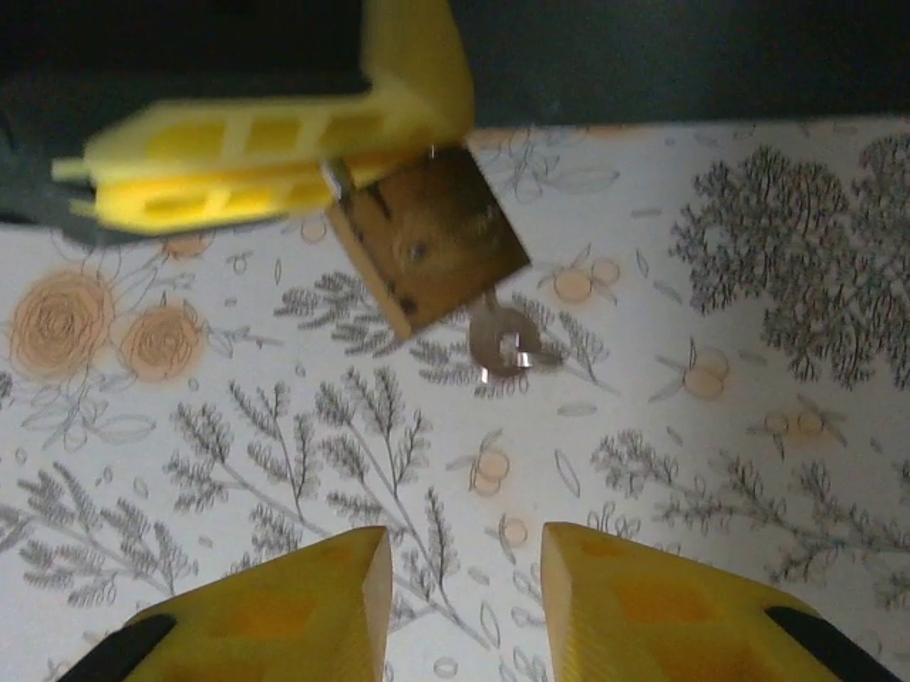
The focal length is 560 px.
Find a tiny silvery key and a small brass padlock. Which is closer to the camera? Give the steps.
Tiny silvery key: at (498, 345), depth ≈ 17.3 cm
Small brass padlock: at (434, 235), depth ≈ 9.3 cm
Comparison: 9.3 < 17.3
Closer to the camera: small brass padlock
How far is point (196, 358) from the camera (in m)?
0.187
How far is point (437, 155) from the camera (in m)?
0.093
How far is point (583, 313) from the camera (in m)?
0.172
